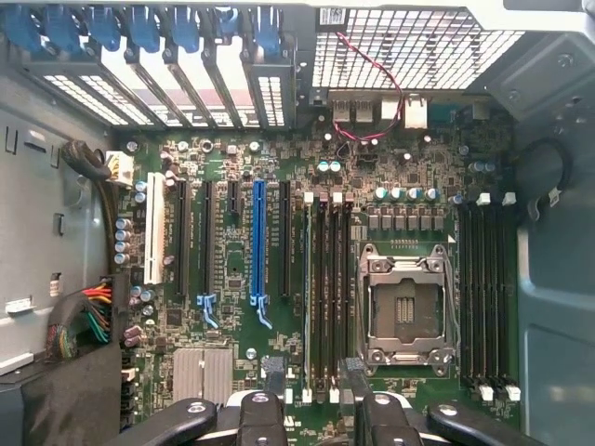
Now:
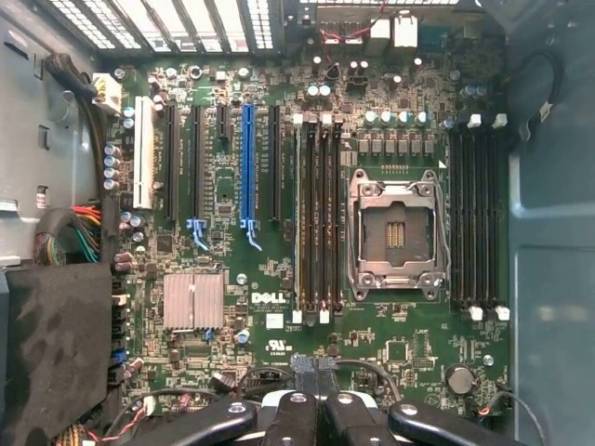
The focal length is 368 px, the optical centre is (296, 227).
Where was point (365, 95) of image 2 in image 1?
[375, 169]
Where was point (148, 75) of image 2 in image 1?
[160, 150]
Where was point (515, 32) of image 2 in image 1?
[524, 120]
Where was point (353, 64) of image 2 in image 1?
[364, 142]
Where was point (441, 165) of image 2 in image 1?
[450, 240]
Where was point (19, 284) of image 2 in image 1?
[33, 395]
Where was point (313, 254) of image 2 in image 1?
[323, 329]
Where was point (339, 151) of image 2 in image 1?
[349, 226]
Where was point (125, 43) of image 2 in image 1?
[138, 120]
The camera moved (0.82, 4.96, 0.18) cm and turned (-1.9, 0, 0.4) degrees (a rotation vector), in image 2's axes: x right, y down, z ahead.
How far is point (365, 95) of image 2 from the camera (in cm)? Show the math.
Same point in image 1: (375, 169)
Lens distortion: small
Without the rotation = (375, 169) rotated by (1.9, 0, -0.4) degrees = (375, 156)
Parallax in y = 156 - 95 = 61 px
Pixels from centre = 156 - 227 = -71 px
Depth = (focal length * move down - pixels from centre * move ahead) / parallax = (368 * 4.96 - (-71) * 0.18) / 61 = (1825.28 - (-12.78)) / 61 = 1838.06 / 61 = 30.1 cm
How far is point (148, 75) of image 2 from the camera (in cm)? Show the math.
Same point in image 1: (160, 150)
Lens distortion: small
Without the rotation = (160, 150) rotated by (1.9, 0, -0.4) degrees = (158, 138)
Parallax in y = 138 - 75 = 63 px
Pixels from centre = 138 - 227 = -89 px
Depth = (focal length * move down - pixels from centre * move ahead) / parallax = (368 * 4.96 - (-89) * 0.18) / 63 = (1825.28 - (-16.02)) / 63 = 1841.3 / 63 = 29.2 cm
